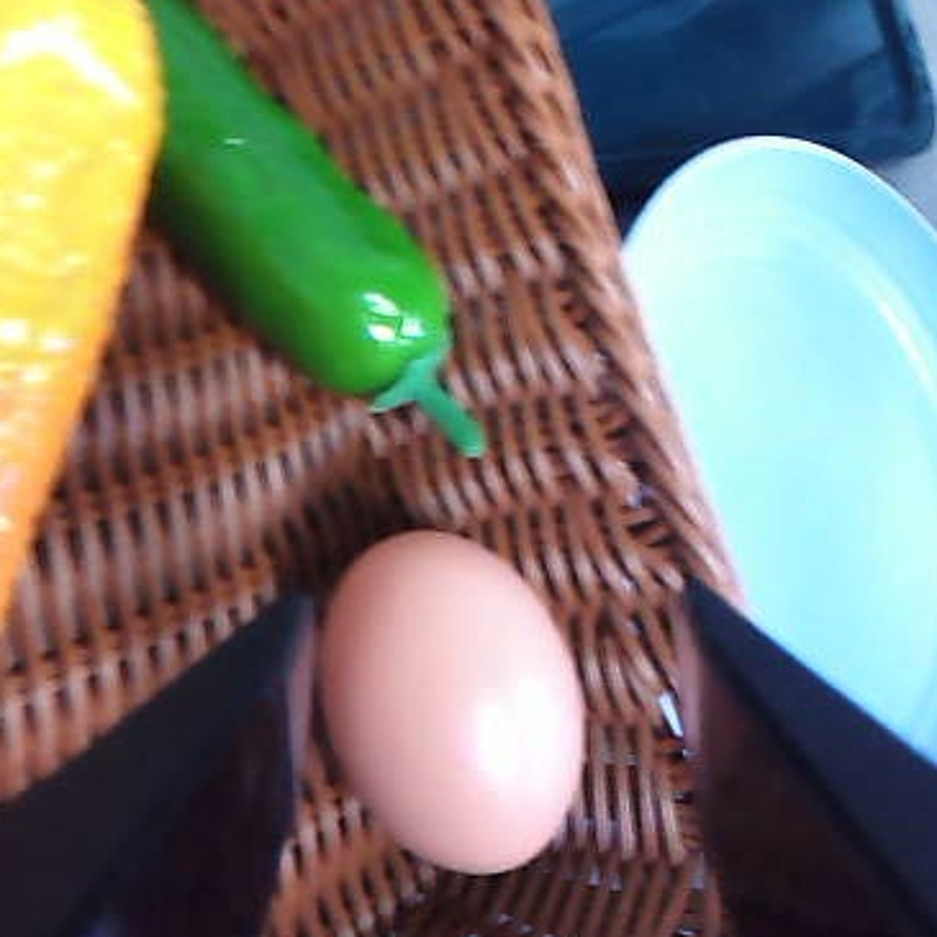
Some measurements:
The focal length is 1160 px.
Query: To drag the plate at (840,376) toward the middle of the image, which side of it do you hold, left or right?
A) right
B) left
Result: B)
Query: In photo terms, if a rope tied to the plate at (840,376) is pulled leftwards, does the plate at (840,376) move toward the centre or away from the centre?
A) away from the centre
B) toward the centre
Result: B)
